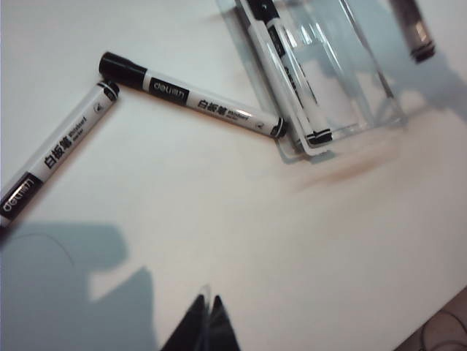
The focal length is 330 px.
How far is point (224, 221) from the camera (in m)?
0.238
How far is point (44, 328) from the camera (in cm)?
19.2
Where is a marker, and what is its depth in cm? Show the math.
Position in the image: (117, 69)
Edges: (100, 62), (285, 132)
Size in pixels = √((285 − 100)² + (132 − 62)²) = 198 px
Actual size ≈ 14.5 cm
Depth = focal length × actual size ÷ size in pixels = 330 × 14.5 ÷ 198 = 24.2 cm
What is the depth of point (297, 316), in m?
0.234
